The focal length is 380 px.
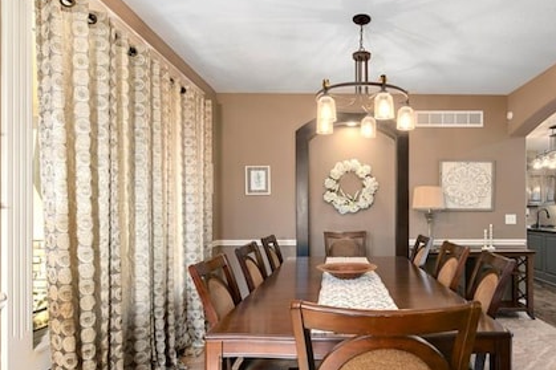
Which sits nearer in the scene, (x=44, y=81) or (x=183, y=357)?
(x=44, y=81)

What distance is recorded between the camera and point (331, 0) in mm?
2668

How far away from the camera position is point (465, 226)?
4547 millimetres

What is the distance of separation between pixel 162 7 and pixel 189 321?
2.53m

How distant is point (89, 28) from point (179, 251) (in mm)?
1831

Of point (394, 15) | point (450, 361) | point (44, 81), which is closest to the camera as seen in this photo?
point (450, 361)

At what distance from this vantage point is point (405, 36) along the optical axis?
3.15 meters

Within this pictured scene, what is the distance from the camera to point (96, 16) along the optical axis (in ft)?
7.67

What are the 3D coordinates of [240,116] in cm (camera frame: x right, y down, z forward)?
(-43, -83, 484)

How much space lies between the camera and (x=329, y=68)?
3.91 m

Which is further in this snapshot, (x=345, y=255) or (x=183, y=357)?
(x=345, y=255)

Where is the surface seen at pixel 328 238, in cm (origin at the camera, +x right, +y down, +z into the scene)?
(58, 60, 418)

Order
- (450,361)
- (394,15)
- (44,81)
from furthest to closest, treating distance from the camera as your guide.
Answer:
1. (394,15)
2. (44,81)
3. (450,361)

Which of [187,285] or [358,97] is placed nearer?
[187,285]

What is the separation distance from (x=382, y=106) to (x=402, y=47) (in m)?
1.18

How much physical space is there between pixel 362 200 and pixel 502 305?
2035 millimetres

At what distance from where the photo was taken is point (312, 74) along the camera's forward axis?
13.5 ft

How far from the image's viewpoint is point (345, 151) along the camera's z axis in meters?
4.73

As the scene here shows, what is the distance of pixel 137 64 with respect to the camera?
282 cm

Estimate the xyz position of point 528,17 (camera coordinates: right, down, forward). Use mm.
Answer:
(1864, -1229, 2786)

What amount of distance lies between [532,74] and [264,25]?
289cm

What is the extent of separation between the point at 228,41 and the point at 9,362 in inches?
107

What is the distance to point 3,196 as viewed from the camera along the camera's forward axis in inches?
70.3
